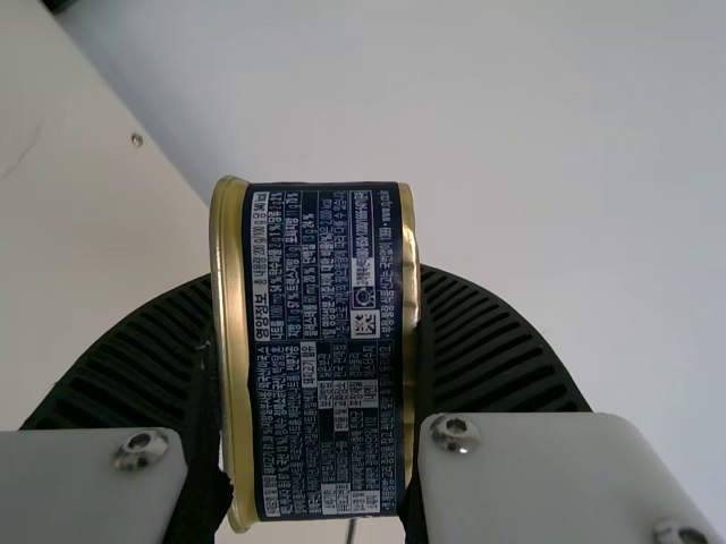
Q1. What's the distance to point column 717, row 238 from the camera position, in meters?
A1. 0.512

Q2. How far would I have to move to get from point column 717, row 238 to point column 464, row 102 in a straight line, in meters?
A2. 0.344

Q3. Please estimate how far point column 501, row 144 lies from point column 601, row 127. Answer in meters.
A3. 0.099

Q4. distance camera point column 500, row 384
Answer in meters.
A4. 0.085

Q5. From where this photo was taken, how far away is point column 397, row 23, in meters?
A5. 0.409

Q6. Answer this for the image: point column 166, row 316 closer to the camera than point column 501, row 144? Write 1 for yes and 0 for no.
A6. 1

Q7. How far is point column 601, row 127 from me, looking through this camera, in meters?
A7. 0.452

